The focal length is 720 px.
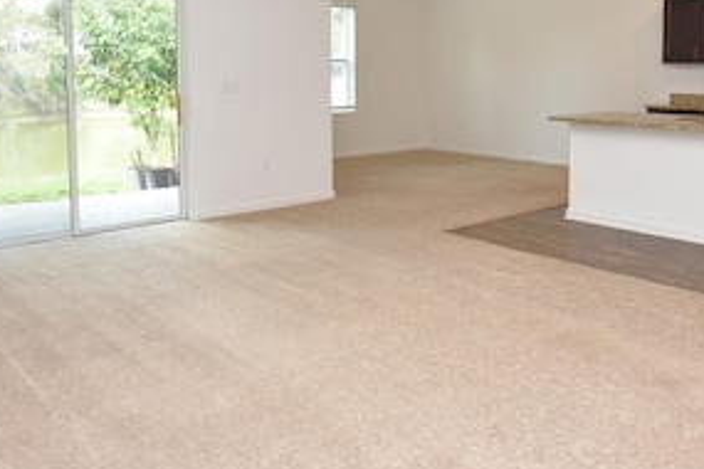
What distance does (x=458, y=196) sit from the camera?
23.3 ft

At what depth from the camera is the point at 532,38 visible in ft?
29.5

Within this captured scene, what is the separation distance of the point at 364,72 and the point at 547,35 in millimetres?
2597

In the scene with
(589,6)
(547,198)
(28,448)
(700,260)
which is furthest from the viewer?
(589,6)

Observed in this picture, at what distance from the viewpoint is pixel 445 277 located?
178 inches

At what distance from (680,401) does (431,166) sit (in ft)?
20.9

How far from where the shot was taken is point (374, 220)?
6.11 metres

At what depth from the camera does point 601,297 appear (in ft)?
13.3

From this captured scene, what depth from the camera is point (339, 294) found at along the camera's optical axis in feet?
14.0

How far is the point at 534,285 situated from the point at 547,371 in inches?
47.1

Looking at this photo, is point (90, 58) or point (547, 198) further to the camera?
point (547, 198)

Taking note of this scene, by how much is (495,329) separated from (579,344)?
1.41 feet

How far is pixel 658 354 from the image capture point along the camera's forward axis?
328 centimetres

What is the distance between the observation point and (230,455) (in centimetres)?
270

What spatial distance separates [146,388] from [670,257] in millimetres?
3442

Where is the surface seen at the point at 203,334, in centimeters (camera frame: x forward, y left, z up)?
(380, 71, -47)

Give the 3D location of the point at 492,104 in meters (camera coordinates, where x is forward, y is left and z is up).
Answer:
(9.72, -1.99, 1.82)

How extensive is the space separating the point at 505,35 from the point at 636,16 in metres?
2.01

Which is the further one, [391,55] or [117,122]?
[391,55]

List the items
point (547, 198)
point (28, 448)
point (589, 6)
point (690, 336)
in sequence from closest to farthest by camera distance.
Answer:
point (28, 448) → point (690, 336) → point (547, 198) → point (589, 6)

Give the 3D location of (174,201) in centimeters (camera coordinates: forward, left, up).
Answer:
(640, 149, 32)

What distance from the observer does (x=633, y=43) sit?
7.82 m

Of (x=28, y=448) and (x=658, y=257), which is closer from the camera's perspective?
(x=28, y=448)
